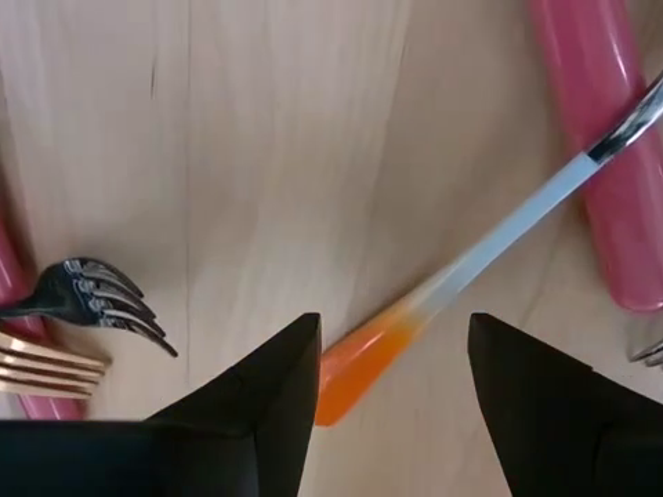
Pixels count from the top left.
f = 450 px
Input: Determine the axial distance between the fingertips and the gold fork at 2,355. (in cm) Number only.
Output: 1.5
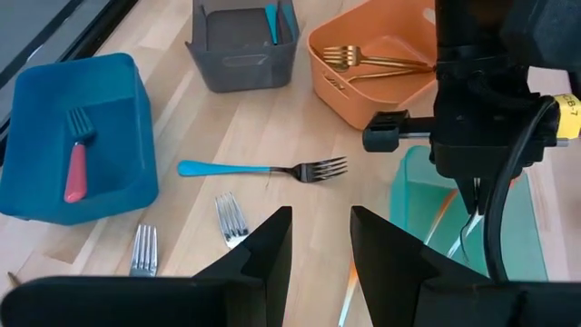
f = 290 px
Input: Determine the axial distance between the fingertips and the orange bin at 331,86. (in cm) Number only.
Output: 27.4
